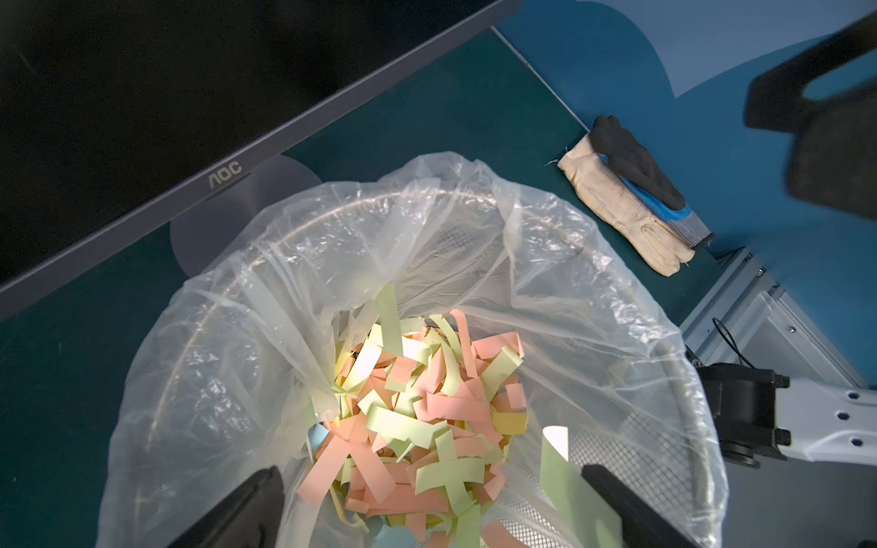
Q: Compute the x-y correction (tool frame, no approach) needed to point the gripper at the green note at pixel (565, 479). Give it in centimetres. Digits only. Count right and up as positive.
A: (4.3, -0.5)
